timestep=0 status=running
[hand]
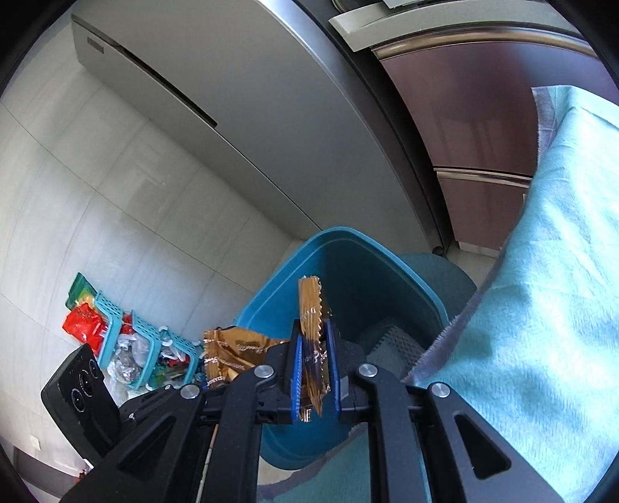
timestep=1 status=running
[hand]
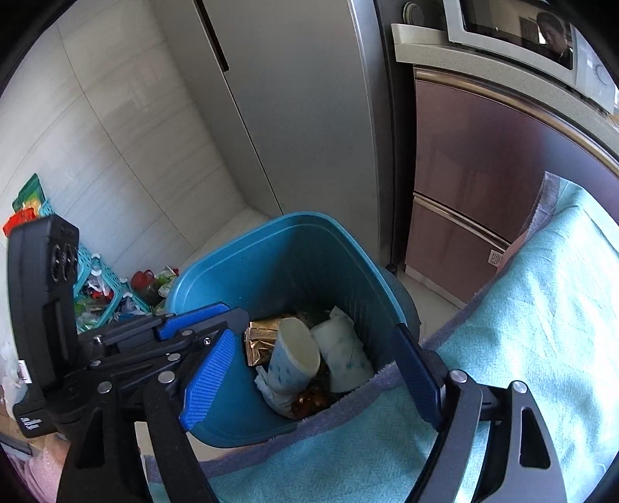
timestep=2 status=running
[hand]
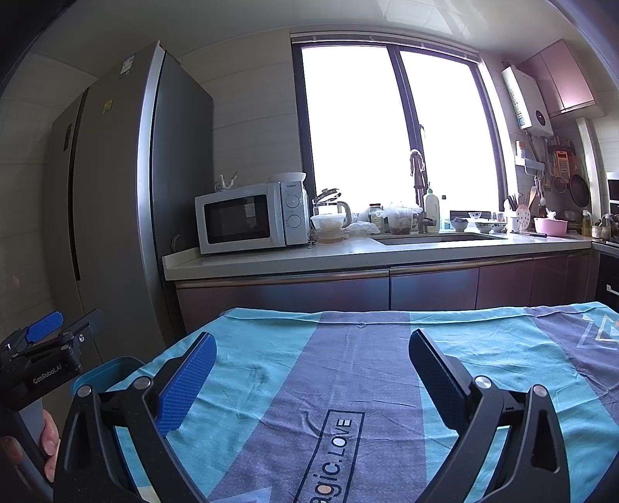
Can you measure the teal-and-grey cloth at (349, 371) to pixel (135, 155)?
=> 84.2 cm
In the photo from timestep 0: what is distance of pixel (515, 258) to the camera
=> 7.8 cm
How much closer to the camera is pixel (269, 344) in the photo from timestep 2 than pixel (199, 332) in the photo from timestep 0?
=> 90.4 cm
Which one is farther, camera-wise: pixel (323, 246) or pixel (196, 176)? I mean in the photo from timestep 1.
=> pixel (196, 176)
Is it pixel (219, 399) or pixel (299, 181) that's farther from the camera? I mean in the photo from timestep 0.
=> pixel (299, 181)
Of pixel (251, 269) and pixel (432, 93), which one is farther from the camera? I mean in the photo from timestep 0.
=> pixel (251, 269)
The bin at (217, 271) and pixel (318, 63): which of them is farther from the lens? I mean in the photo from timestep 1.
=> pixel (318, 63)
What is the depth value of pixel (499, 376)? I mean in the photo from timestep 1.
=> 7.2 cm
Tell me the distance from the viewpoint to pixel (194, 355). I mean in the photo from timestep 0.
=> 106.3 cm
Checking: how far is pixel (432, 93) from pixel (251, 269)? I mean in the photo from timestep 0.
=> 129.1 cm
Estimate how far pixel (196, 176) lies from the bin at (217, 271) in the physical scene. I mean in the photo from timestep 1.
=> 106.6 cm
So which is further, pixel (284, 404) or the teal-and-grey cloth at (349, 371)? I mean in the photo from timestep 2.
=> the teal-and-grey cloth at (349, 371)
